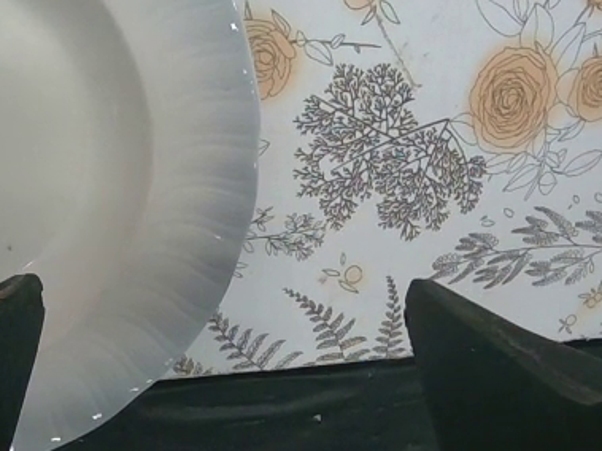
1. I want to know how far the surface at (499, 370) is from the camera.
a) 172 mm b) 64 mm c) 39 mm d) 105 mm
d
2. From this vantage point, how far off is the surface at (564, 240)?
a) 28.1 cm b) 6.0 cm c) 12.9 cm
a
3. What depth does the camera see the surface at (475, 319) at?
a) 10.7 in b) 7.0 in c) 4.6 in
c
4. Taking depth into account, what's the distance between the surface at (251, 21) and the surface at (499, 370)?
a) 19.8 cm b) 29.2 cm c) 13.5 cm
c
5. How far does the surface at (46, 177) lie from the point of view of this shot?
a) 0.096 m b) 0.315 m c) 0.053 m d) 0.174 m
d
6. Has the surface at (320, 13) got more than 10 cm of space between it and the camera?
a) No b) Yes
b
